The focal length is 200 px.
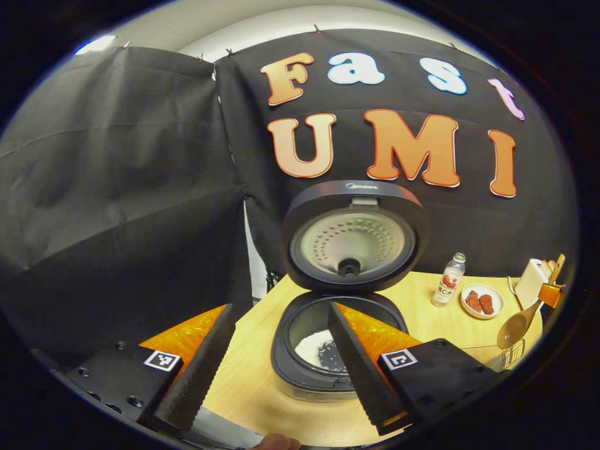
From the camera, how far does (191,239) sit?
75.7cm

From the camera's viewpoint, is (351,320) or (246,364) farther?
(246,364)

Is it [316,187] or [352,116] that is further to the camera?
[352,116]

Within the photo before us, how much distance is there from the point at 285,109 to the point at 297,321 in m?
0.93

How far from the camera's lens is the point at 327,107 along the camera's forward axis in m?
0.70

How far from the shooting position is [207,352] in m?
0.07

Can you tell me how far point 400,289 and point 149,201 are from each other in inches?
37.75

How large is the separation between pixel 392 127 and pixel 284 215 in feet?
2.38

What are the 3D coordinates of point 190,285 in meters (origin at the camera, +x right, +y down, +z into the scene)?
(-0.492, 0.318, 0.776)

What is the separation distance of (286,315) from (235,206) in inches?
32.16

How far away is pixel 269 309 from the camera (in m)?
0.56

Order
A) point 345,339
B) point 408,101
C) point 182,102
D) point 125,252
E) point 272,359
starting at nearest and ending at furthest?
point 345,339
point 272,359
point 125,252
point 408,101
point 182,102

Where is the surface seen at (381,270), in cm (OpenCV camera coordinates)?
(14.9, 9.1, 33.2)

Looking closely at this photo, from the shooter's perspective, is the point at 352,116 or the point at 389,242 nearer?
the point at 389,242

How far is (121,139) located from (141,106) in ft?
0.68

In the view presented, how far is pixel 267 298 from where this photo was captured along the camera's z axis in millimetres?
611

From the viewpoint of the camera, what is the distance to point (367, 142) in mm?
683

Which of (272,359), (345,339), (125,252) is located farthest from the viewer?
(125,252)

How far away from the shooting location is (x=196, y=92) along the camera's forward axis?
2.385 ft

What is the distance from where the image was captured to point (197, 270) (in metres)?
0.82

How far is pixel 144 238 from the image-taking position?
534mm

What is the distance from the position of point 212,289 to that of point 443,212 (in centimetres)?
116.3

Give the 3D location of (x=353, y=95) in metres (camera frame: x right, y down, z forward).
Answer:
(0.233, -0.588, 0.624)
